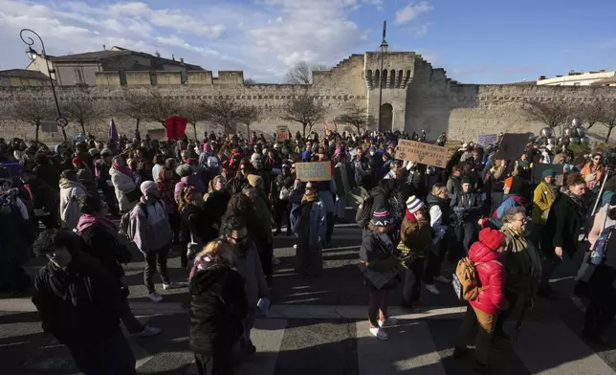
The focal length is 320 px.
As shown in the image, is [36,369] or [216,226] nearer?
[36,369]

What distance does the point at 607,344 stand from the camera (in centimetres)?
365

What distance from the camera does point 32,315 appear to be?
4262 millimetres

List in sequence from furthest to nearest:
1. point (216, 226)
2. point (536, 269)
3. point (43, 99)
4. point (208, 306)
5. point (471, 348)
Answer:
1. point (43, 99)
2. point (216, 226)
3. point (471, 348)
4. point (536, 269)
5. point (208, 306)

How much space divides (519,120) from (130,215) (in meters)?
36.4

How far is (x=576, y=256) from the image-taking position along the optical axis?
590 cm

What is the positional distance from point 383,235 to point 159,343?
9.50 feet

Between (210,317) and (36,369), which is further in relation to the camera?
(36,369)

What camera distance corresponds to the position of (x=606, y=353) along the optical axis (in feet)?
11.6

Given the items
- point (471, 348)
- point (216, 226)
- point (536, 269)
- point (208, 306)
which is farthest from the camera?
point (216, 226)

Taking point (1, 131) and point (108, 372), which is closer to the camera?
point (108, 372)

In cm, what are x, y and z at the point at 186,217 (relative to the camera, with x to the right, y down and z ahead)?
(-178, 44, 462)

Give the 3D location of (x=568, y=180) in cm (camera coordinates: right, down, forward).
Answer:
(373, -10, 454)

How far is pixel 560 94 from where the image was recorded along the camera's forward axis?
99.5 feet

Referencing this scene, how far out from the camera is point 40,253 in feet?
7.64

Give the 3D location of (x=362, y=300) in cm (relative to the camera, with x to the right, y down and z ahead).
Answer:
(78, 164, 459)

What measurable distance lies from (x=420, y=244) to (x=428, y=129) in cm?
3124

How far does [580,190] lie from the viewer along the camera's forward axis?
171 inches

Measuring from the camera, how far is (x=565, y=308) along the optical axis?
4379 mm

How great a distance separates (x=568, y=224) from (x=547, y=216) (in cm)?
33

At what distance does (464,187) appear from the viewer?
4.98 m

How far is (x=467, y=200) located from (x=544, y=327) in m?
1.89

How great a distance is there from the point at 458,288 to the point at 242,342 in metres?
2.29
